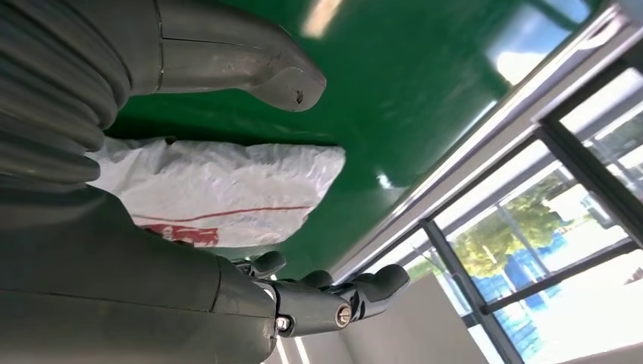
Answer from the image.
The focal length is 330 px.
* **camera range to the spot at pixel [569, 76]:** 1.778 m
